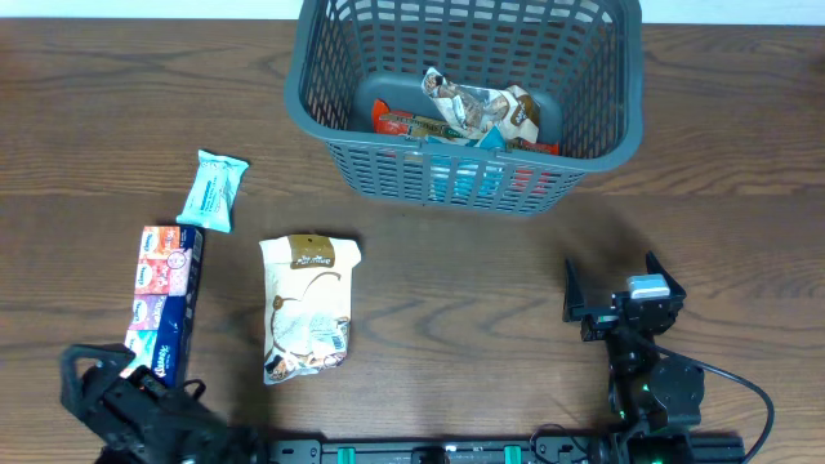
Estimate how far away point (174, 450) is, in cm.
50.0
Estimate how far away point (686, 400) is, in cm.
59.2
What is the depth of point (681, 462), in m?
0.633
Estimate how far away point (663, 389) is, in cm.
59.7
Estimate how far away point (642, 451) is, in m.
0.641
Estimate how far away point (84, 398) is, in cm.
49.3
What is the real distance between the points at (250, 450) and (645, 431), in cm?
44.7
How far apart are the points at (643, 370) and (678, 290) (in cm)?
13.1
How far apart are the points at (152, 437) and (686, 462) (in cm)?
53.5
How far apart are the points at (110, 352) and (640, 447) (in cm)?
54.3
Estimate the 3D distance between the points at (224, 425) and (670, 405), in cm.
42.7
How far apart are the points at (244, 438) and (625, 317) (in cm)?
47.1
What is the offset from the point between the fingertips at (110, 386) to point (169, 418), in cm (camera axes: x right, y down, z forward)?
4.6, 2.2, -0.6
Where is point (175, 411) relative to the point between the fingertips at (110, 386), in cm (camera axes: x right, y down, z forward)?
4.8, 2.0, 0.3
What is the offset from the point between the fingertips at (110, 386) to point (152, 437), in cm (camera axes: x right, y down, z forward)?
3.8, 3.4, -1.4
